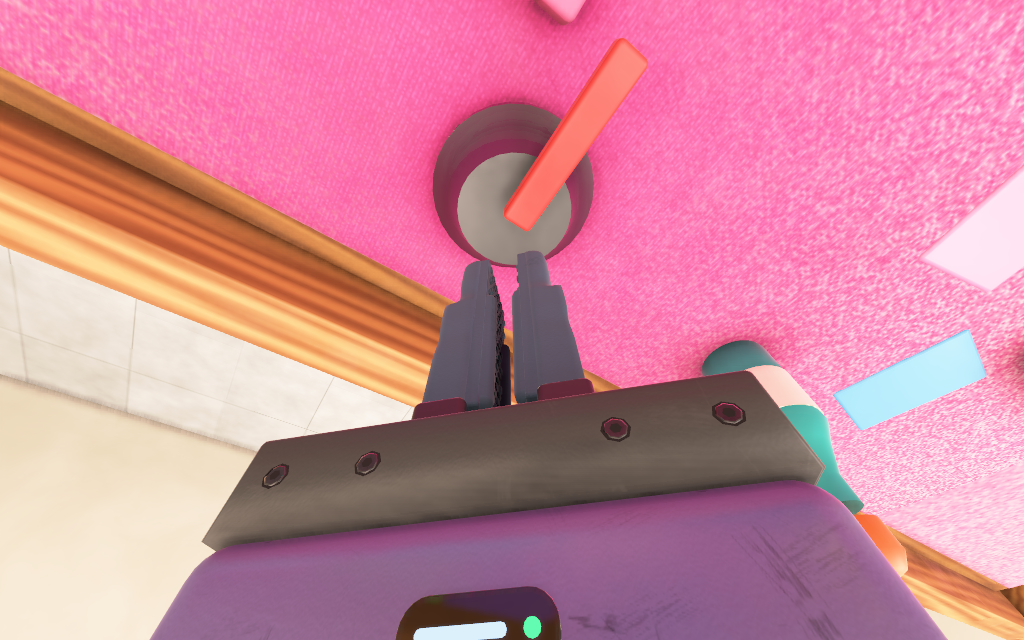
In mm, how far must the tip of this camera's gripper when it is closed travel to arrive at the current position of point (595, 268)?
158

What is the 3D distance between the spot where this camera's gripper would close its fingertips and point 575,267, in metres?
0.151

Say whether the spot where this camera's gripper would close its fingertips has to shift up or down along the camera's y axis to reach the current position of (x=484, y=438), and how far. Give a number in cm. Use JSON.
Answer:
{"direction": "down", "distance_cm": 3.5}

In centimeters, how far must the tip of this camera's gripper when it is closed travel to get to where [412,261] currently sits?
15.8

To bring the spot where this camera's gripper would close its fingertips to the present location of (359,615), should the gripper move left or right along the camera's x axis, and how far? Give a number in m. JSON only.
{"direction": "left", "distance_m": 0.018}

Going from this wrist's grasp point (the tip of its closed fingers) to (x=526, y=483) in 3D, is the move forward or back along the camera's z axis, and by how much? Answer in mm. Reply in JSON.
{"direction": "back", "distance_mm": 97}

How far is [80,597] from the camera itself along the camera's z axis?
3.666ft

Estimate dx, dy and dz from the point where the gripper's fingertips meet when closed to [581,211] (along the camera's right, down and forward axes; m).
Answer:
(0.048, -0.059, 0.095)

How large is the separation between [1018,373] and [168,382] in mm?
2102

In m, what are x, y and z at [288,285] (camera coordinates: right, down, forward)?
(-0.155, -0.024, 0.254)

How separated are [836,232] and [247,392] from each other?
5.790 feet

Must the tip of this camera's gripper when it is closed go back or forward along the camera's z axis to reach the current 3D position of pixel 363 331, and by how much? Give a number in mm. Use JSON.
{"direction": "forward", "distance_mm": 110}

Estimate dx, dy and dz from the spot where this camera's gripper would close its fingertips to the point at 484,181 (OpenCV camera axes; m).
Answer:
(-0.015, -0.064, 0.055)

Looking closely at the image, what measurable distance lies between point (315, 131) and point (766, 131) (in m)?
0.290

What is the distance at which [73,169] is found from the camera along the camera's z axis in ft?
0.727

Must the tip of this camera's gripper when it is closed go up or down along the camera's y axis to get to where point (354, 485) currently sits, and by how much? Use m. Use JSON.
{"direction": "down", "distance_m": 0.042}

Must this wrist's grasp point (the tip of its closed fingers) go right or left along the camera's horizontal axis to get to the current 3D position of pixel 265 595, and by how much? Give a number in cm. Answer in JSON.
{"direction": "left", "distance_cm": 3.2}

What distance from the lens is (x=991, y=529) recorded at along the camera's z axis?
571mm

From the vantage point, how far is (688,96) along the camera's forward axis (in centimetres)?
22.5

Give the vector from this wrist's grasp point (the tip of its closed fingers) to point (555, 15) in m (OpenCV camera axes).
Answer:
(0.023, -0.144, 0.037)
